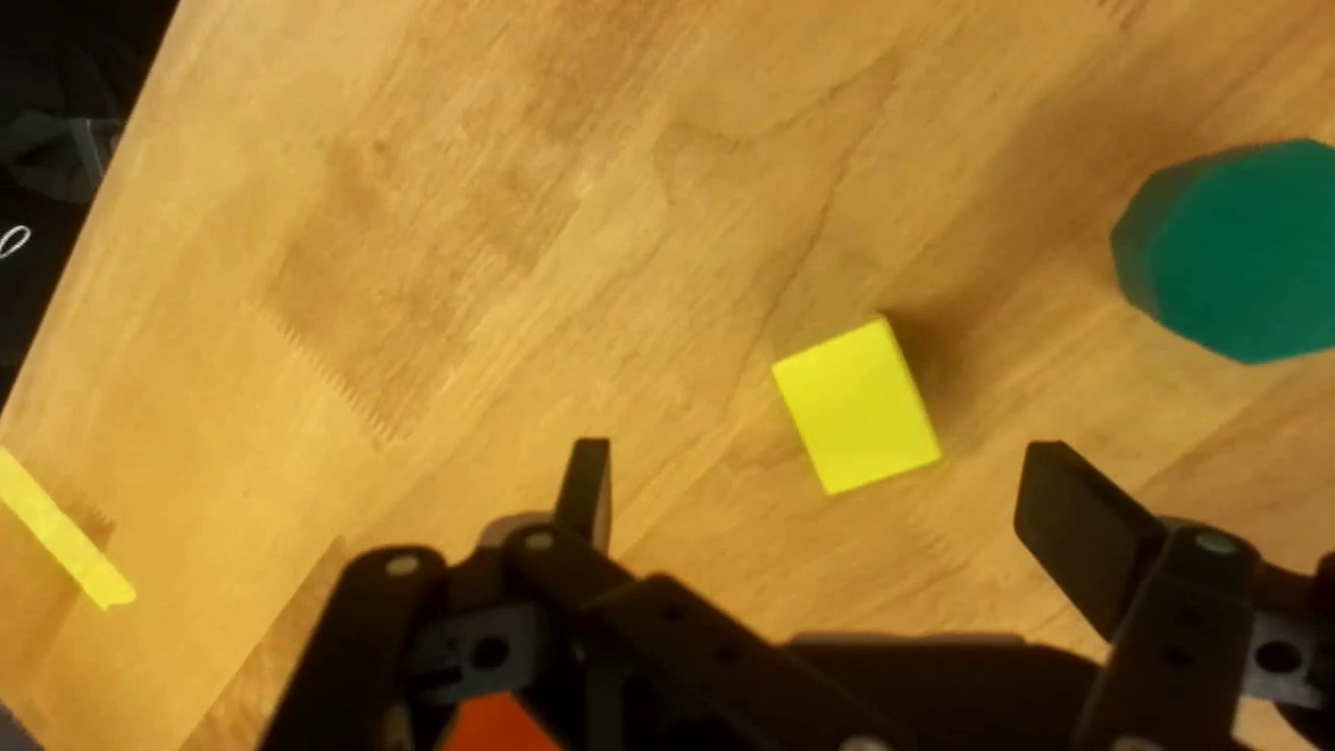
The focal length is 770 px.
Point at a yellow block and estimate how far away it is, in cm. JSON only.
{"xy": [846, 382], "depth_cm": 17.4}
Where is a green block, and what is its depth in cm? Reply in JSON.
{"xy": [1226, 227], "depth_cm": 13.7}
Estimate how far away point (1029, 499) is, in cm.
15.6
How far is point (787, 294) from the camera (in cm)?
20.3
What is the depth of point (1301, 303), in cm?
13.5
